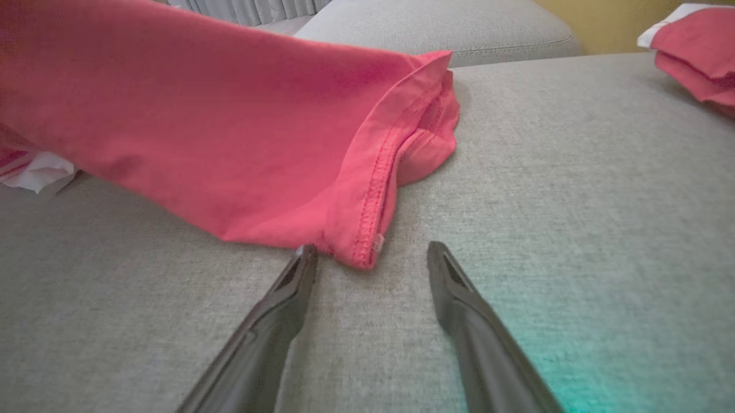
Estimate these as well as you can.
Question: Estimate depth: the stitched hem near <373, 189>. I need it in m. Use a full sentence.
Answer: The distance between the lens and the stitched hem near <373, 189> is 0.110 m.

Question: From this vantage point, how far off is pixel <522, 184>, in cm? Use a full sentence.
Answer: Measured from the camera, pixel <522, 184> is 12.3 cm away.

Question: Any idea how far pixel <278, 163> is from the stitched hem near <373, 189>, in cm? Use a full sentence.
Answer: The Euclidean distance from pixel <278, 163> to the stitched hem near <373, 189> measures 6.0 cm.

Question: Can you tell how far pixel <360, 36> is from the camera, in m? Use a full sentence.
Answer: Pixel <360, 36> appears at a camera distance of 0.474 m.

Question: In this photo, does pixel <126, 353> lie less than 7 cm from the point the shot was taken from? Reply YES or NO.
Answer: NO

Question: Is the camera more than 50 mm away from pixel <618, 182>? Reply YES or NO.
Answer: YES

